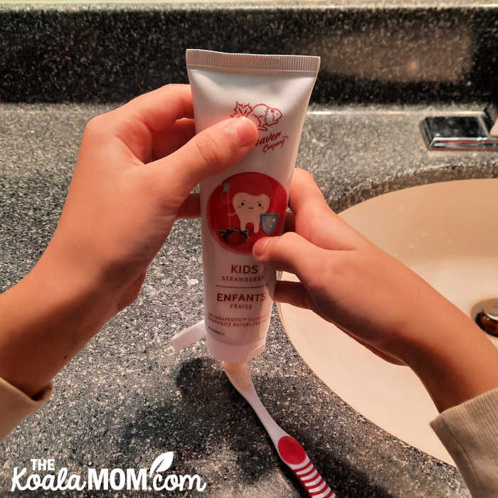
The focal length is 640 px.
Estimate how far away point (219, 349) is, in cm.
31.8
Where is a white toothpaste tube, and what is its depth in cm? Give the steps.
Pixel: (246, 186)
Endpoints: (231, 361), (257, 56)
Size in the image = √((257 − 231)² + (361 − 56)²) = 306 px
Real size ≈ 13.0 cm
Distance from the camera = focal length × real size / size in the image = 640 × 13.0 / 306 = 27.2 cm
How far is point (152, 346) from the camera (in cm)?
34.3
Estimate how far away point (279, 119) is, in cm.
25.7
